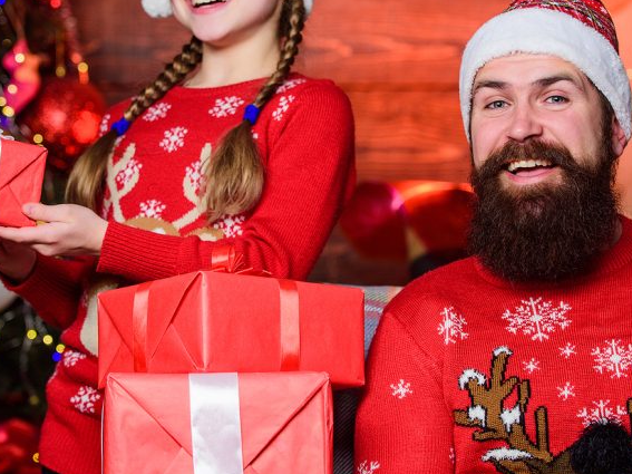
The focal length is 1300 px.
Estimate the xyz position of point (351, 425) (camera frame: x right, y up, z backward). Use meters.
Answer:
(0.05, -0.29, -2.00)

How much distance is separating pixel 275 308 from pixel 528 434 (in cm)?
43

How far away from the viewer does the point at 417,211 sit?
354 centimetres

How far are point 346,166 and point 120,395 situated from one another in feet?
2.20

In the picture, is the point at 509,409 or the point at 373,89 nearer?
the point at 509,409

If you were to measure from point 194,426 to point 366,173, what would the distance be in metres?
2.59

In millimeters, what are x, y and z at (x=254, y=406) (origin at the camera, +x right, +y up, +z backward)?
(-71, -197, -1526)

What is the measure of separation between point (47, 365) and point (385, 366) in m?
1.75

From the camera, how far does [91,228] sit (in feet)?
6.04

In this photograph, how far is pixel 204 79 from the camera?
2183mm

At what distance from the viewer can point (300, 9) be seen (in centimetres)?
219

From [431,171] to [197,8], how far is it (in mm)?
2021

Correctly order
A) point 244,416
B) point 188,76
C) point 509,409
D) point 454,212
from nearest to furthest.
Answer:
point 244,416 < point 509,409 < point 188,76 < point 454,212

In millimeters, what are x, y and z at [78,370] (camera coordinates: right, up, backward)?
(-363, -204, -2003)

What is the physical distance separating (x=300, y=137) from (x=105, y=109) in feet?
5.30

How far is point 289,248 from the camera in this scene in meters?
1.91

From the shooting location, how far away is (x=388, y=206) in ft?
11.7

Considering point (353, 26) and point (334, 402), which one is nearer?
point (334, 402)

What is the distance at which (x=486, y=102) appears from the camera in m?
2.00

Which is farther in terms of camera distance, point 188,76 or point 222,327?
point 188,76

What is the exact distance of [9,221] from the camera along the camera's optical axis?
5.93ft

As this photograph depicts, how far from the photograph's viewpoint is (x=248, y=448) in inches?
59.8

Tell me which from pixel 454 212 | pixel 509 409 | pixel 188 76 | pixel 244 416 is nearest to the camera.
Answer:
pixel 244 416
